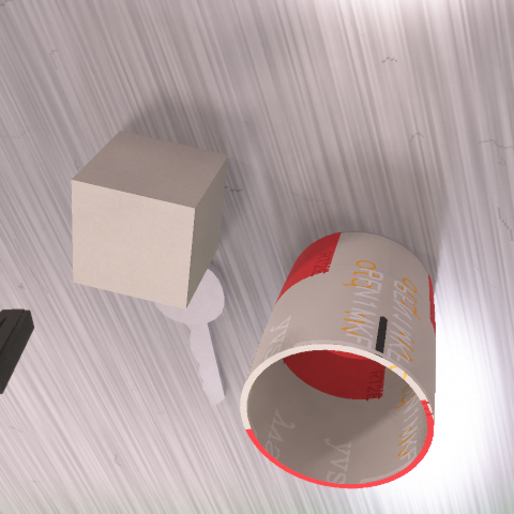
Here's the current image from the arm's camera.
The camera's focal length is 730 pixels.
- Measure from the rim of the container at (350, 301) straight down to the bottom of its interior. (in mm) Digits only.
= 46
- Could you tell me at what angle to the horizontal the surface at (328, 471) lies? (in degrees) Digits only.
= 90
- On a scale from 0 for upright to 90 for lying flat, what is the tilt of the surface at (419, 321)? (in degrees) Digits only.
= 1
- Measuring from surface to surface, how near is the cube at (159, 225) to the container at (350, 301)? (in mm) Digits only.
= 21
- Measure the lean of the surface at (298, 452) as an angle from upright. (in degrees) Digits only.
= 0
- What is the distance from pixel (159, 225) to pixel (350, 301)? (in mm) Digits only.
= 49
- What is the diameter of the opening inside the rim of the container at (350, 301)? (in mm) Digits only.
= 42
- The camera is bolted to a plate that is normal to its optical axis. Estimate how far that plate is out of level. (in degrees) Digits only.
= 35
